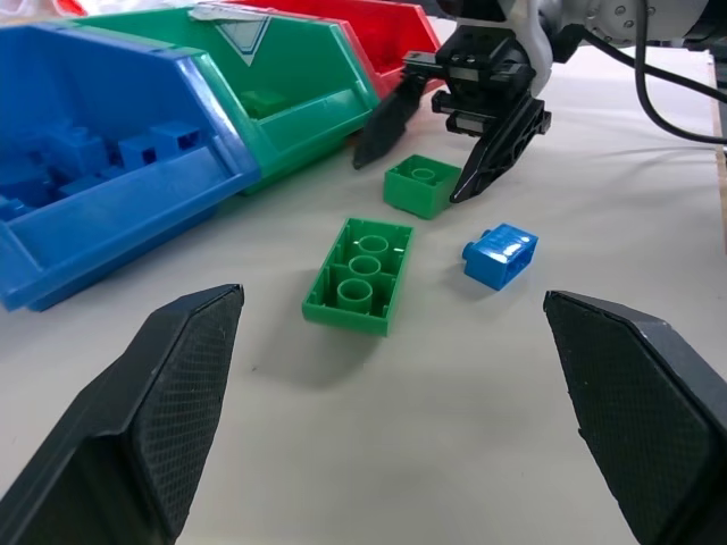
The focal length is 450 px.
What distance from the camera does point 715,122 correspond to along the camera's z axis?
0.382m

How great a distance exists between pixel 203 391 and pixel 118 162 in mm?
219

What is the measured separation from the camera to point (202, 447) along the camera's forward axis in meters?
0.077

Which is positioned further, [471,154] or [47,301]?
[471,154]

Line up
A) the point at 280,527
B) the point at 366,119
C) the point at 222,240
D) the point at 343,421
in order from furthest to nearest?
the point at 366,119 > the point at 222,240 > the point at 343,421 > the point at 280,527

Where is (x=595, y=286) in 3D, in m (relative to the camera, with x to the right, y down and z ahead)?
(0.108, 0.005, 0.207)

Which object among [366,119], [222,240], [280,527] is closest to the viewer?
[280,527]

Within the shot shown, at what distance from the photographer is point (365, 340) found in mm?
176

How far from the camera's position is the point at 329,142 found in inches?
10.47

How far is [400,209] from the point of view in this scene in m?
0.253

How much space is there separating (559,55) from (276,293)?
0.232 m

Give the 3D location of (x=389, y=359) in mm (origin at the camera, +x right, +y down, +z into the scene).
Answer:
(9, 32, 168)

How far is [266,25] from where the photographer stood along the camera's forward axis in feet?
1.043

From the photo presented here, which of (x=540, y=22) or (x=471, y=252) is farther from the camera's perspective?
(x=540, y=22)

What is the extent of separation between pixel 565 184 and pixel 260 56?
235 mm

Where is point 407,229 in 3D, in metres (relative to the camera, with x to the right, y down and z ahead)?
(0.019, -0.020, 0.198)

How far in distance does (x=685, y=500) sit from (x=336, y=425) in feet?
0.334

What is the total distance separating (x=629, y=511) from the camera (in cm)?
7.1

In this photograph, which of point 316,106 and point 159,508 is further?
point 316,106

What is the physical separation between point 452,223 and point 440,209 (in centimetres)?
1.1

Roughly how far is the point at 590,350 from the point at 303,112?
215 millimetres

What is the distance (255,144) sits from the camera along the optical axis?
22.3 cm

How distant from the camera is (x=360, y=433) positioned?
5.63 inches
